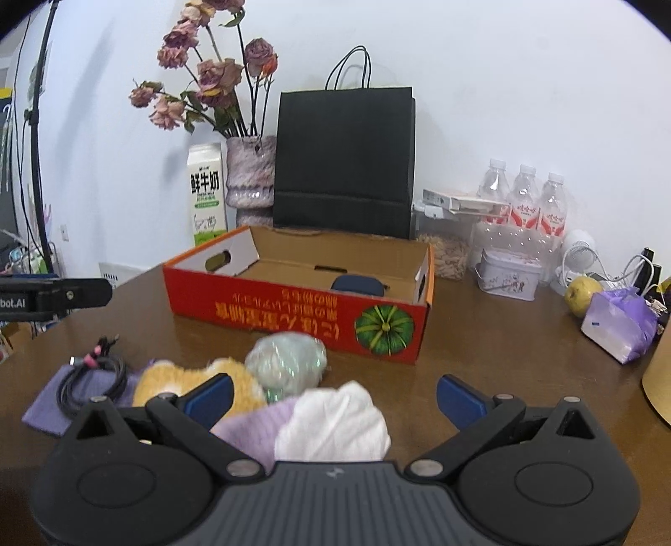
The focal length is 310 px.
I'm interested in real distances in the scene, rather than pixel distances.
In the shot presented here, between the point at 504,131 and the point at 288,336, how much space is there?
0.550 meters

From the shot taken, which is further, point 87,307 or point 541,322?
point 541,322

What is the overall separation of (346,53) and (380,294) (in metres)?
0.511

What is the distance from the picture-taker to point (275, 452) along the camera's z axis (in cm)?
15.3

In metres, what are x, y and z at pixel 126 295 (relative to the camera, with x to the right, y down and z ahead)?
(-0.352, -0.011, 0.437)

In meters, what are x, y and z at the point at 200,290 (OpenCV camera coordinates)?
(-0.163, -0.014, 0.348)

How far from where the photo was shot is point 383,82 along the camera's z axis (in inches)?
19.79

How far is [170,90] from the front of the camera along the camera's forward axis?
637 mm

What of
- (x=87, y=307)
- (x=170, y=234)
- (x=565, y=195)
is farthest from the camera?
(x=170, y=234)

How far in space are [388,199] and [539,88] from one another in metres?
0.401

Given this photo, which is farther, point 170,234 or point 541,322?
point 170,234

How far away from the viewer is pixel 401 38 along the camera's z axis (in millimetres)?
445

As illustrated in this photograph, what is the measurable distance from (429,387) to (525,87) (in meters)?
0.579

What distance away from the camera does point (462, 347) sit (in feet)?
1.111

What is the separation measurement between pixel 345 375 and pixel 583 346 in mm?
341

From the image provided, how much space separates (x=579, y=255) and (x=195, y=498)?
63.9 centimetres

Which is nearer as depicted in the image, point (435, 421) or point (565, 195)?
point (435, 421)

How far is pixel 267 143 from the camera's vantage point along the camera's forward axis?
0.527 meters

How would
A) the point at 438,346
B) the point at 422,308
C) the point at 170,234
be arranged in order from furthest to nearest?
the point at 170,234, the point at 438,346, the point at 422,308

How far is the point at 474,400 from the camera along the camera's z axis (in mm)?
97

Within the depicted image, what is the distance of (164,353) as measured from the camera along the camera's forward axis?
309 millimetres

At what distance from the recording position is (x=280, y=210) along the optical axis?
571mm

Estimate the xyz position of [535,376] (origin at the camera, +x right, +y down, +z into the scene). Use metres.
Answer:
(0.219, 0.082, 0.287)
